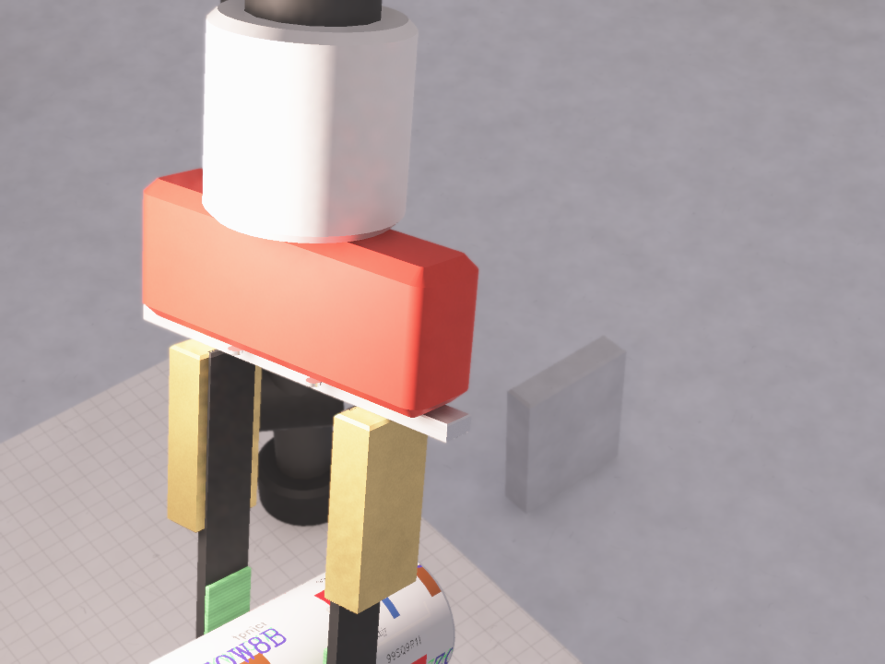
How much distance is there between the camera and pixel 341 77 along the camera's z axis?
0.458m

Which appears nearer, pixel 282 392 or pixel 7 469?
pixel 282 392

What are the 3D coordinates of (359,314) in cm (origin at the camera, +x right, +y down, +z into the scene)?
(-2.4, -0.5, 47.9)

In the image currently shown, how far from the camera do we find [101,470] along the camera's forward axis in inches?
45.54

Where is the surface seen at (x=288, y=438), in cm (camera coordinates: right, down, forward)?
(-10.2, 7.0, 107.7)

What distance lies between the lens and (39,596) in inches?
42.18

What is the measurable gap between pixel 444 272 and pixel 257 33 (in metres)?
0.085

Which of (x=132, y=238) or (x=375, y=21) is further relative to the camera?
(x=132, y=238)

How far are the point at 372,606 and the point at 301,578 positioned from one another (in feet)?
1.813

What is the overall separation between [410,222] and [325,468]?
170.5 cm

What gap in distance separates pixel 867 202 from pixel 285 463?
1.935 meters

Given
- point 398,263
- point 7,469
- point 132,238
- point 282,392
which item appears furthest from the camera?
point 132,238

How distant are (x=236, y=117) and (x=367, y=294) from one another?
63 mm

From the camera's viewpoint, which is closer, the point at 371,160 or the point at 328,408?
the point at 371,160

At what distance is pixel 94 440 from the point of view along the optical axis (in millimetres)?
1180

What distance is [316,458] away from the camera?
1090 millimetres

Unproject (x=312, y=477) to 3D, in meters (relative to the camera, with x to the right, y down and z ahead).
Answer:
(-0.087, 0.098, 1.100)

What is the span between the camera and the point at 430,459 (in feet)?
7.744

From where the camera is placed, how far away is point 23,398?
8.094 ft

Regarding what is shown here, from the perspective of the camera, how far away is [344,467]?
0.498m

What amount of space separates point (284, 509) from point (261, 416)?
85 mm

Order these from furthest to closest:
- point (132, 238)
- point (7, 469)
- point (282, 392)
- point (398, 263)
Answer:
point (132, 238) > point (7, 469) > point (282, 392) > point (398, 263)

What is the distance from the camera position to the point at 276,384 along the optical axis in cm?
104.4
